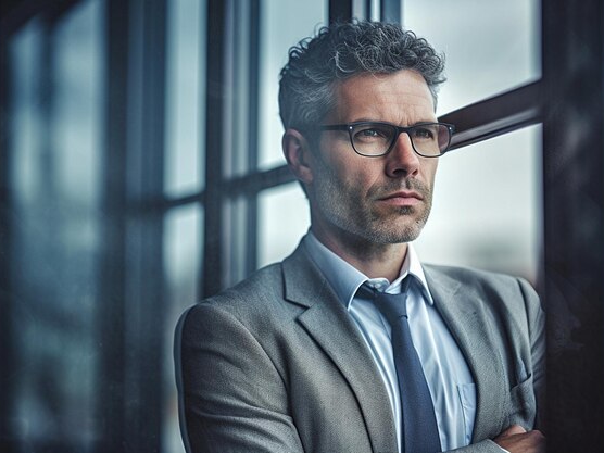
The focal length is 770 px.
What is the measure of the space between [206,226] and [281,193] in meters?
0.23

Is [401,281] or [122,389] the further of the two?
[122,389]

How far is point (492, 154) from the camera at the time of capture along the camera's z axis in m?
1.19

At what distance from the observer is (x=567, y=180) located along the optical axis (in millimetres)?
1154

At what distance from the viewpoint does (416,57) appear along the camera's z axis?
1.25 metres

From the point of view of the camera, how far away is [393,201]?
4.06 feet

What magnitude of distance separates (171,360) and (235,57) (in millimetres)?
641

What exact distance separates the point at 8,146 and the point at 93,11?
0.37 meters

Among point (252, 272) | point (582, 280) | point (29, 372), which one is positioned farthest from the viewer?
point (29, 372)

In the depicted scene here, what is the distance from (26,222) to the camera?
1750mm

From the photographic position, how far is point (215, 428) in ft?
4.18

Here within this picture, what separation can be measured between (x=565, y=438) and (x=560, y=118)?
18.8 inches

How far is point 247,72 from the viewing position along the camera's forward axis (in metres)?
1.54

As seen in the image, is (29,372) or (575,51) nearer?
(575,51)

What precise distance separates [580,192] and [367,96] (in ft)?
1.18

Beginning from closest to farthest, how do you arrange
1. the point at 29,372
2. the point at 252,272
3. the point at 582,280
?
1. the point at 582,280
2. the point at 252,272
3. the point at 29,372

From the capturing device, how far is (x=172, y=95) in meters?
1.66

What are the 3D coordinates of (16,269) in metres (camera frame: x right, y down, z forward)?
(-0.65, 0.10, 1.75)

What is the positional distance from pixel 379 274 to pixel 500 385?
259 mm

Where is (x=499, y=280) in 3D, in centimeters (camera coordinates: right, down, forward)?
(31, 9, 121)

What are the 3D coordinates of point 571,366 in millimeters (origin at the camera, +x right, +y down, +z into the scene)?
(404, 210, 1154)

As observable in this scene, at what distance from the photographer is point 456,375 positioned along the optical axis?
4.07ft

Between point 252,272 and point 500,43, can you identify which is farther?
point 252,272
